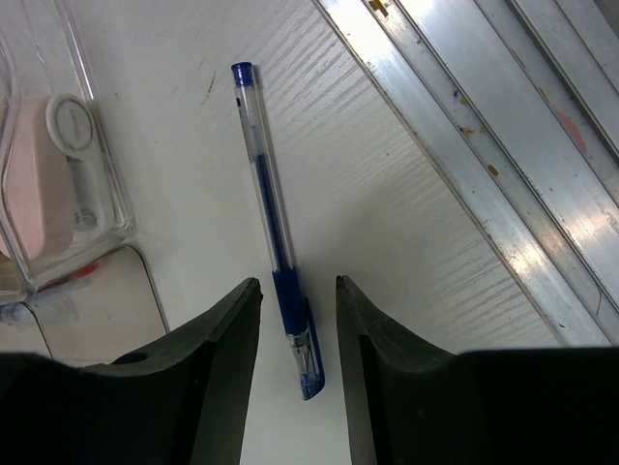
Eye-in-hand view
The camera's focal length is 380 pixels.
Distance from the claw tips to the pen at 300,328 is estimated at 1.2 in.
